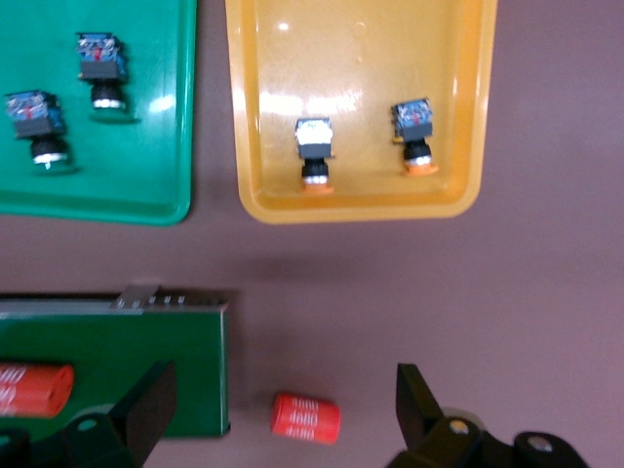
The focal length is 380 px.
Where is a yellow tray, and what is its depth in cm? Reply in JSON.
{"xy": [341, 60], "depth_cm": 39.7}
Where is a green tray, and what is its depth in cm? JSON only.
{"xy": [133, 175], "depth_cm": 40.5}
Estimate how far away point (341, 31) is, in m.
0.39
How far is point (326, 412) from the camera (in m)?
0.47
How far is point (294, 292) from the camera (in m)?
0.46
